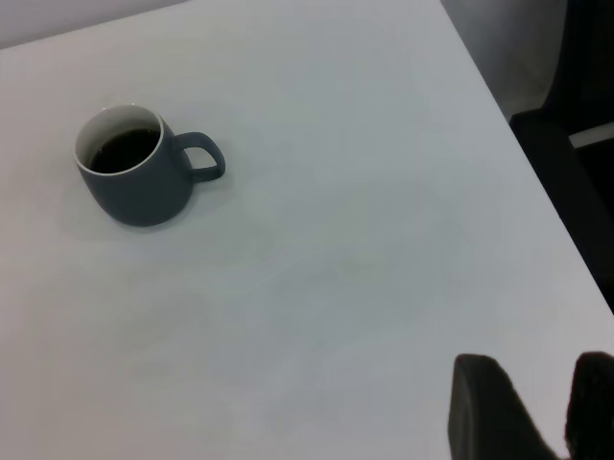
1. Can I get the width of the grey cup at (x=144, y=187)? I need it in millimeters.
approximately 114 millimeters
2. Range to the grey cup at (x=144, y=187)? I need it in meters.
approximately 0.515 meters
